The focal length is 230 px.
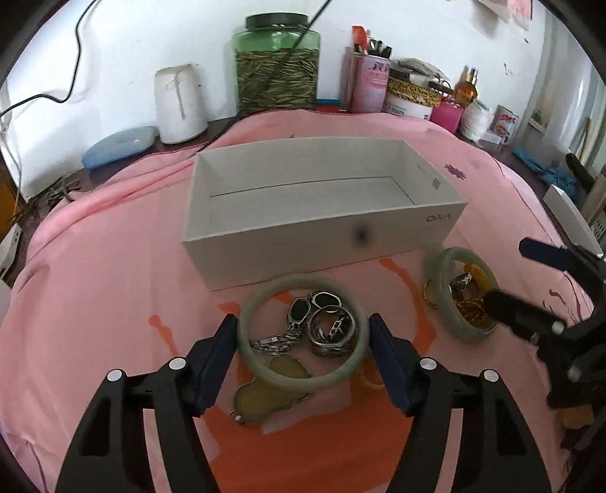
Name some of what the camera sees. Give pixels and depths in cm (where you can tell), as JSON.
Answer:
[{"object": "green jar", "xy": [276, 64], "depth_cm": 21.6}, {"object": "empty white box", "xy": [314, 235], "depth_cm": 12.1}, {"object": "blue case", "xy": [117, 146]}, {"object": "green jade bangle", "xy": [303, 379]}, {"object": "white spool", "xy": [177, 102], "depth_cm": 22.2}, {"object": "yellowish pendant", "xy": [261, 398], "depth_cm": 10.1}]

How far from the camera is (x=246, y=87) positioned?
247mm

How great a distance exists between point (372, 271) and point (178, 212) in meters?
0.16

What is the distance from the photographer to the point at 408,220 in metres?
0.13

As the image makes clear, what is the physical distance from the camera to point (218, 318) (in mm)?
127

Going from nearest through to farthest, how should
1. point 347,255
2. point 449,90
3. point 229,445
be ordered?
point 229,445 → point 347,255 → point 449,90

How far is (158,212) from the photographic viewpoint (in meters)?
0.17

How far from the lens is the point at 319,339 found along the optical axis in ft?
0.40

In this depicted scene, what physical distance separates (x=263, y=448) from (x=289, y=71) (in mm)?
361

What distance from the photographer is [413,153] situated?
0.18m

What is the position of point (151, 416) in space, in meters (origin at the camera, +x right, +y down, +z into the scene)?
(-0.084, 0.087, 0.085)

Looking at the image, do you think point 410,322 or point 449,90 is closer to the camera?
point 410,322

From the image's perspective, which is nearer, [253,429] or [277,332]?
[253,429]

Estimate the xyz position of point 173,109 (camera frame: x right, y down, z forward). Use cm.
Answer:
(-17.3, -19.7, 22.8)

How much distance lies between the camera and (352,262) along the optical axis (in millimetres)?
154

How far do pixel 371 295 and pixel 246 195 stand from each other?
12.8cm

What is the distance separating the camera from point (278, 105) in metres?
0.27

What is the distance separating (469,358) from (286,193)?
0.19 m
